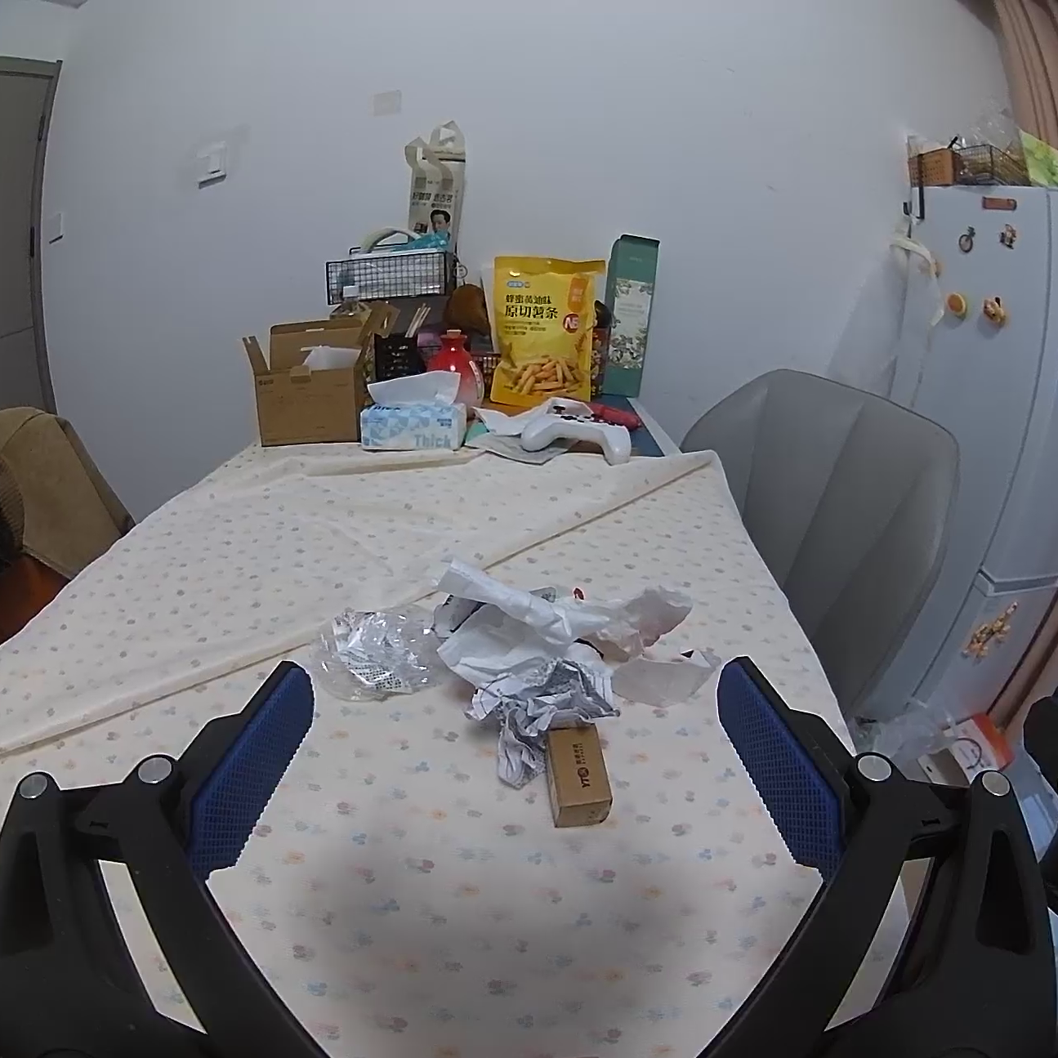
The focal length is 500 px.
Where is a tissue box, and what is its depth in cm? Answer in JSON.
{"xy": [428, 426], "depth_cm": 65.7}
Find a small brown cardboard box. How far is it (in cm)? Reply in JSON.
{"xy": [578, 772], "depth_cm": 22.4}
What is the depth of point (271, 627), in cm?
34.2
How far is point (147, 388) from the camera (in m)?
1.134
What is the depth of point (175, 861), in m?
0.044
